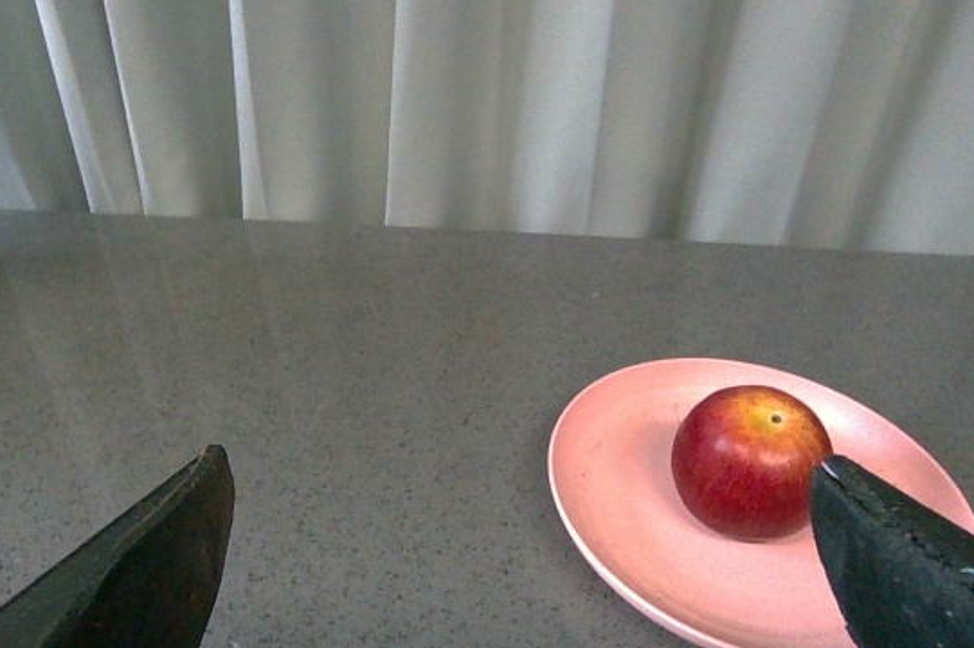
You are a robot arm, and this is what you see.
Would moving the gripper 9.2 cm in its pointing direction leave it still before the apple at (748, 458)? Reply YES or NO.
YES
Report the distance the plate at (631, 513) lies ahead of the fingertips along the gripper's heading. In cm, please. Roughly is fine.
22
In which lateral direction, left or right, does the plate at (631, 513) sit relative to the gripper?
right
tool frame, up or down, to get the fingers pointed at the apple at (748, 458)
down
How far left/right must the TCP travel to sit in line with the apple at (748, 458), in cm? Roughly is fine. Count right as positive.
14
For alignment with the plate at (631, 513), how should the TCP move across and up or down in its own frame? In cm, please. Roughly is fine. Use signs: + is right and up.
9, -22
